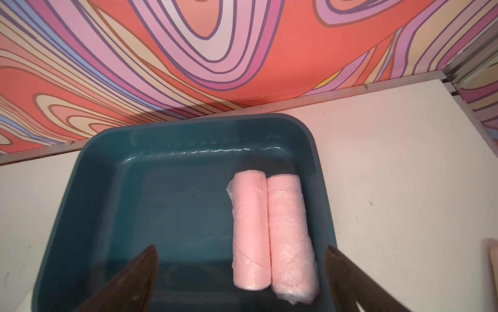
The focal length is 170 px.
Lateral shift needed to align the end effector with the storage box located at (80, 189)? Answer in a sentence.

In the left-right direction, the storage box located at (80, 189) is displaced from the claw by 25.0 centimeters left.

Along the approach direction, how far must the gripper still advance to reach the storage box located at (80, 189)? Answer in a sentence.

The forward offset of the storage box located at (80, 189) from the gripper's fingertips along the tool axis is 15.6 centimeters.

